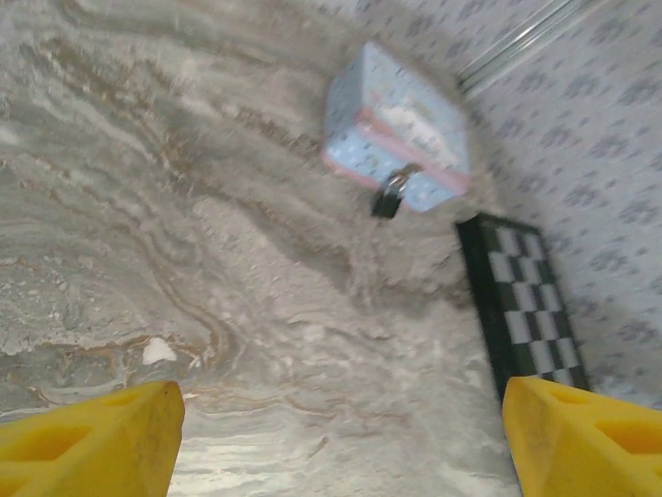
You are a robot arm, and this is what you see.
### How far away does the padlock at (x=388, y=198) sit from the point where this was shot?
[1] 18.2 in [2] 35.0 in
[1] 18.2 in

### Which object lies further away from the lens, the surface at (x=54, y=416) or the surface at (x=84, y=104)?
[1] the surface at (x=54, y=416) [2] the surface at (x=84, y=104)
[2] the surface at (x=84, y=104)

### If you measured from the camera, would the surface at (x=614, y=203) or the surface at (x=25, y=103) be closer?
[1] the surface at (x=25, y=103) [2] the surface at (x=614, y=203)
[1] the surface at (x=25, y=103)

### How far does the camera sit from the surface at (x=99, y=113)?
[1] 6.3 in [2] 23.4 in [3] 12.1 in
[3] 12.1 in

### I'd like the distance from the camera to the surface at (x=180, y=235).
[1] 4.5 in [2] 6.3 in [3] 12.4 in [4] 8.8 in
[3] 12.4 in

### What's the distance from my viewpoint to the surface at (x=84, y=77)?
[1] 12.2 in [2] 19.2 in
[1] 12.2 in

